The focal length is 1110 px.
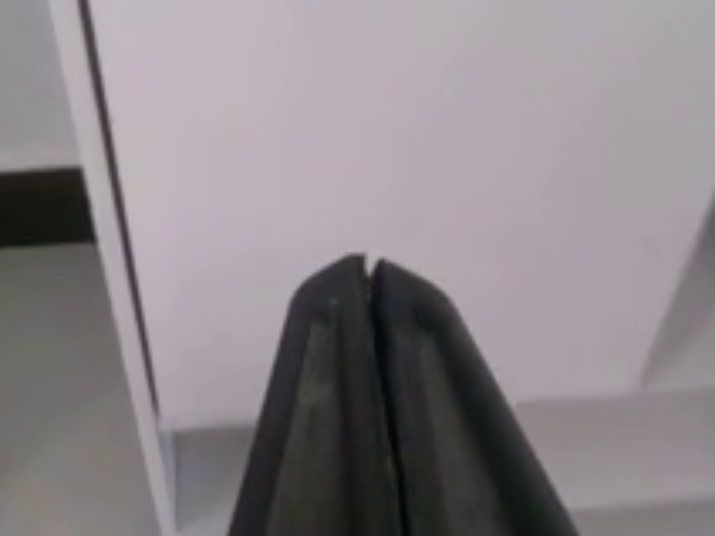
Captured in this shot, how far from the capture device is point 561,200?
435 mm

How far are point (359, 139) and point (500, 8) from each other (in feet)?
0.225

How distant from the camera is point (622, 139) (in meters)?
0.414

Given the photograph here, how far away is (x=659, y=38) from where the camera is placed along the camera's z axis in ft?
1.253

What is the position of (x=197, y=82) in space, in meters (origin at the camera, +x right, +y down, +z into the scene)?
(-0.054, -0.062, 0.373)

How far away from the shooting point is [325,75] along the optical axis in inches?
14.84

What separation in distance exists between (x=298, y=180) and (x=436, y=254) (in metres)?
0.071

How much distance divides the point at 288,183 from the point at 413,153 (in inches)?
1.85

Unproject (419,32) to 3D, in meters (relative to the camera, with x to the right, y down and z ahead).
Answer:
(0.020, -0.076, 0.367)

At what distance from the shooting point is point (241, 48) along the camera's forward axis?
36.5 cm

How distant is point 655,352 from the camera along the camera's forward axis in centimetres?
56.4

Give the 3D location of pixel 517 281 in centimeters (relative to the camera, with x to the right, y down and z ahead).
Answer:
(6.6, 0.6, 46.8)

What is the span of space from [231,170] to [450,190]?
0.083 meters

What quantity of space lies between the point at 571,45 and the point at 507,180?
0.205ft

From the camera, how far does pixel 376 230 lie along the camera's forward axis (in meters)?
0.437

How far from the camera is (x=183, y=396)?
19.87 inches

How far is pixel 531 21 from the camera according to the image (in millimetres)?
370
